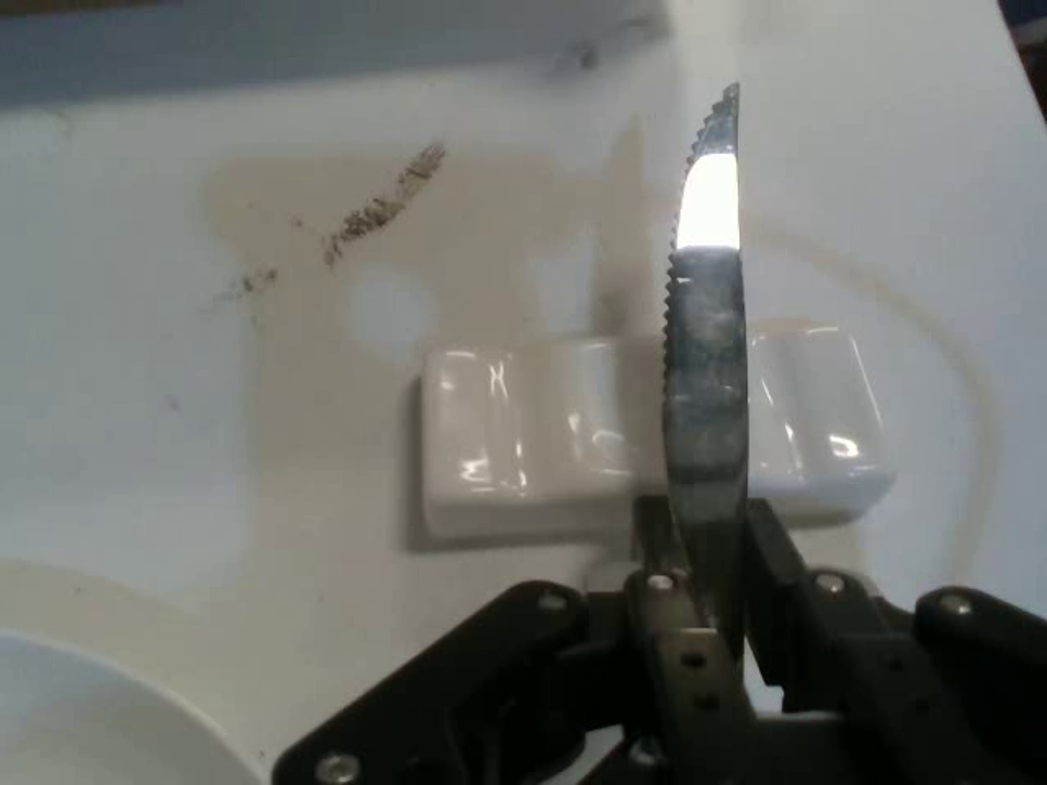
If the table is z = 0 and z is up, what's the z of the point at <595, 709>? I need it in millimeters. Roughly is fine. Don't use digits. eighty millimetres
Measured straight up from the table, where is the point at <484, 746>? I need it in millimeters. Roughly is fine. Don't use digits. ninety-five millimetres
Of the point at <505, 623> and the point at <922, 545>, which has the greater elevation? the point at <505, 623>
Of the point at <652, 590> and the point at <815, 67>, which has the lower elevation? the point at <815, 67>
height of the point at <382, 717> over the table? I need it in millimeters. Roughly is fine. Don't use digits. one hundred six millimetres
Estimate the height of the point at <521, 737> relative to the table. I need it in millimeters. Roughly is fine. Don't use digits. eighty-five millimetres
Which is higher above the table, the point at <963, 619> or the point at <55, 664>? the point at <963, 619>
